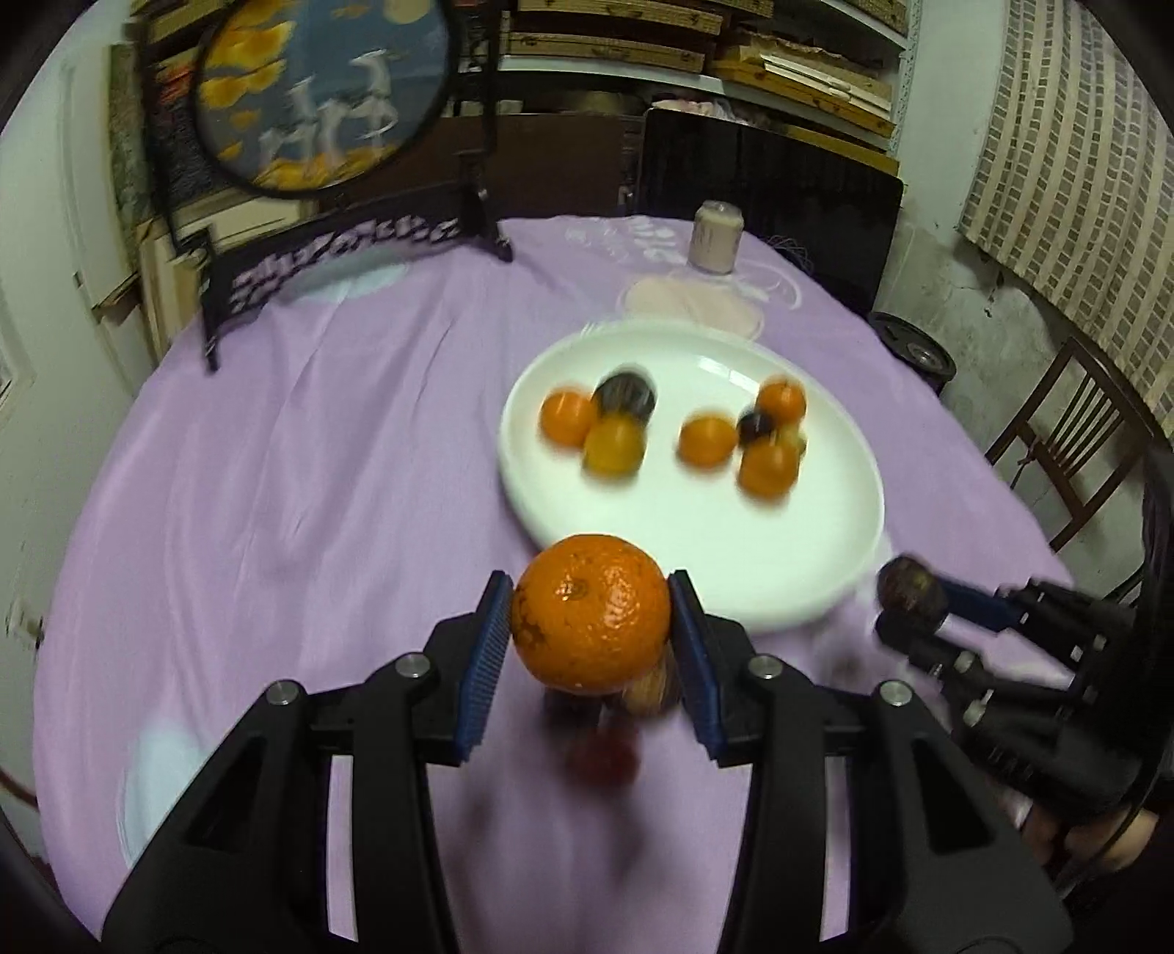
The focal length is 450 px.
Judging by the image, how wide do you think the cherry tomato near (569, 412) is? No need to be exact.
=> 0.03 metres.
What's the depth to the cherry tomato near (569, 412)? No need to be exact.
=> 0.27 metres.
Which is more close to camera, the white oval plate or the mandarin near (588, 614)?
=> The mandarin.
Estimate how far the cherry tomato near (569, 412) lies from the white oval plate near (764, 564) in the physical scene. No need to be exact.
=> 0.15 metres.
